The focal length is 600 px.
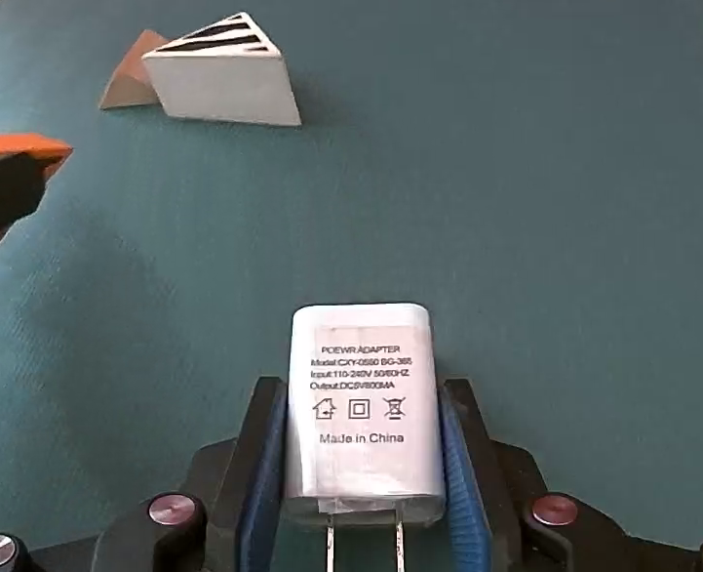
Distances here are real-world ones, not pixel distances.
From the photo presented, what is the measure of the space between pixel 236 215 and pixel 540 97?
109 millimetres

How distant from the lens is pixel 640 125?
0.18 meters

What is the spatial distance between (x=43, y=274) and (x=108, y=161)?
0.175 feet

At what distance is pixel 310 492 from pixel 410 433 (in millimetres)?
21

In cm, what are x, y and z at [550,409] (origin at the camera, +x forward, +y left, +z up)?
(12.8, -4.4, -2.8)

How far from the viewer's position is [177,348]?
0.15m

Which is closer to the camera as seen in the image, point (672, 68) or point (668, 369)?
point (668, 369)

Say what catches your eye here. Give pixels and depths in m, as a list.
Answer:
- white power adapter (362, 407): 0.111 m

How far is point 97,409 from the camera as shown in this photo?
5.82 inches

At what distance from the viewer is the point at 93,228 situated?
7.47 inches

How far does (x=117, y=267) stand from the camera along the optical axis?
0.581ft

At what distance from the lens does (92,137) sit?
0.733 ft

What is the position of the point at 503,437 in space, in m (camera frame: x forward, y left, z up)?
(0.127, -0.033, -0.034)

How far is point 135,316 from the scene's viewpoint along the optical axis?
16.4 cm

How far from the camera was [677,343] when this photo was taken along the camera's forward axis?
0.429 ft

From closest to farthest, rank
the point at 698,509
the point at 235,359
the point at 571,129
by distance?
the point at 698,509
the point at 235,359
the point at 571,129

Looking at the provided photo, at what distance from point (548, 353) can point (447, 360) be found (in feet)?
0.08

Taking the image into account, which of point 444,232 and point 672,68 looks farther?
point 672,68
